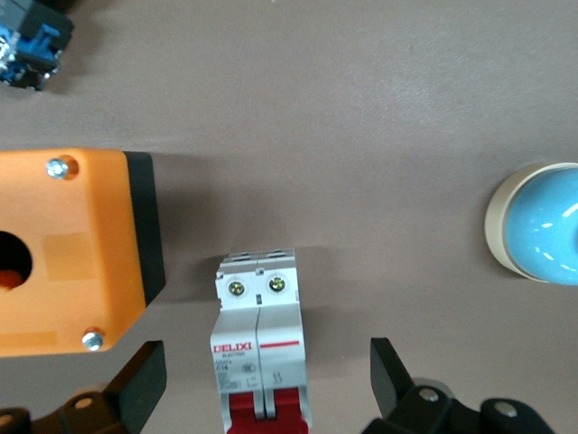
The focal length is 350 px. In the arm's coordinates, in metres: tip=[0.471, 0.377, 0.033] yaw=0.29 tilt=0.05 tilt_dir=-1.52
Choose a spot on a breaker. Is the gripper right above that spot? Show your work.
Breaker: pixel (262, 349)
Going straight down, the gripper lands at: (268, 345)
Gap right in the image ≈ 0.000 m
Gap up in the image ≈ 0.016 m
Image right, in the arm's axes = (cos(yaw), sin(yaw)) = (cos(0.29), sin(0.29)) = (0.958, 0.286)
Image up, in the arm's axes = (-sin(yaw), cos(yaw)) = (-0.286, 0.958)
Move = gap right × image right + gap up × image up = 0.000 × (0.958, 0.286) + 0.016 × (-0.286, 0.958) = (-0.005, 0.015) m
Target = tip + move = (0.471, 0.377) + (-0.005, 0.015) = (0.466, 0.392) m
Distance to move = √((-0.005)² + 0.015²) = 0.016 m
Lined up (within 0.02 m)? 0.016 < 0.02, so yes
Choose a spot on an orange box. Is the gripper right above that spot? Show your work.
Orange box: pixel (68, 254)
Going straight down, the gripper lands at: (268, 345)
Gap right in the image ≈ -0.069 m
Gap up in the image ≈ 0.053 m
Image right, in the arm's axes = (cos(yaw), sin(yaw)) = (cos(0.29), sin(0.29)) = (0.958, 0.286)
Image up, in the arm's axes = (-sin(yaw), cos(yaw)) = (-0.286, 0.958)
Move = gap right × image right + gap up × image up = -0.069 × (0.958, 0.286) + 0.053 × (-0.286, 0.958) = (-0.081, 0.031) m
Target = tip + move = (0.471, 0.377) + (-0.081, 0.031) = (0.390, 0.408) m
Distance to move = √((-0.081)² + 0.031²) = 0.087 m
Lined up (within 0.02 m)? 0.087 ≥ 0.02, so no
